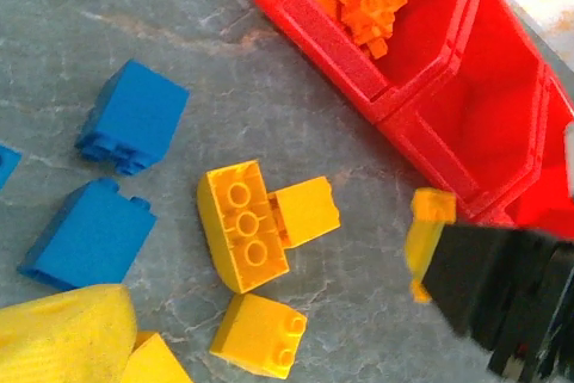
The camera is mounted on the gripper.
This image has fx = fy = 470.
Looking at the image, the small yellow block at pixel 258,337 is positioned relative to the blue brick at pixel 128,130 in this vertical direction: down.
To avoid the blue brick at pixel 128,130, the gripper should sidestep right.
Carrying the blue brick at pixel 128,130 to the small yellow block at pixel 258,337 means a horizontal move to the right in the frame.
